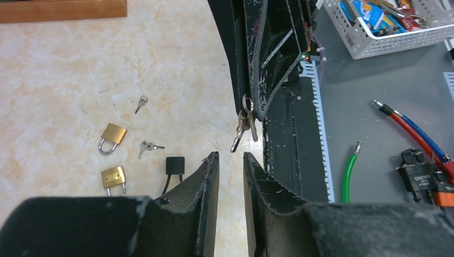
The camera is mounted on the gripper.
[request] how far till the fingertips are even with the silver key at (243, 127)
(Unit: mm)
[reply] 22 mm
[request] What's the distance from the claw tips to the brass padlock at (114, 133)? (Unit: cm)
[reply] 35.8 cm
